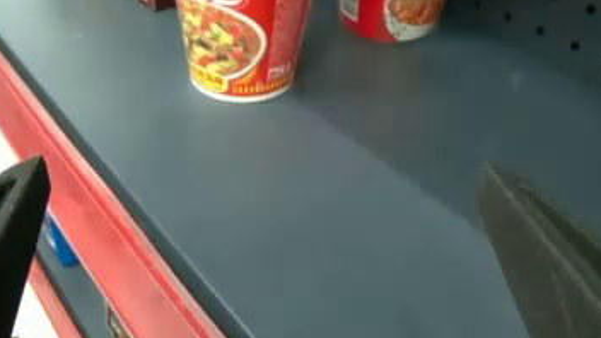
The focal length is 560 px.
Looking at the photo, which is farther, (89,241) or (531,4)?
(531,4)

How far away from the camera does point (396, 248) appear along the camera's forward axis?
29.6 centimetres

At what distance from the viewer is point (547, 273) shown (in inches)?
4.02

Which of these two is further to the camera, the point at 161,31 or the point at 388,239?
the point at 161,31

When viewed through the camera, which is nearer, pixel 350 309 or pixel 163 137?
pixel 350 309

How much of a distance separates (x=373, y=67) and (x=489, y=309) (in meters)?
0.205

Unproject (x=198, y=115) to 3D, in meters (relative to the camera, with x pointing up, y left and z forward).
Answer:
(0.036, 0.068, 0.367)

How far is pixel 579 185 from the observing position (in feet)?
1.120

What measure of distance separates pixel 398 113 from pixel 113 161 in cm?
18.6

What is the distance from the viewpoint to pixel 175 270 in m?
0.280

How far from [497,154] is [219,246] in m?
0.180

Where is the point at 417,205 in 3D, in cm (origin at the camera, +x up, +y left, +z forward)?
(-2.1, -6.3, 32.0)

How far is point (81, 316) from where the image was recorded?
662 mm

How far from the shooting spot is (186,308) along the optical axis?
26.1 cm

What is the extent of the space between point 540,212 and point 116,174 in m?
0.260

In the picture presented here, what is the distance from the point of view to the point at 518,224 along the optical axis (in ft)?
0.365

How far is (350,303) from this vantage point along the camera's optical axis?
0.269m

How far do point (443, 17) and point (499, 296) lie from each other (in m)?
0.264

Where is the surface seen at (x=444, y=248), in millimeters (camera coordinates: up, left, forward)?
(-41, -73, 299)

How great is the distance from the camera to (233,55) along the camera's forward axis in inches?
14.01

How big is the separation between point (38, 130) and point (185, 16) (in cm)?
12.0
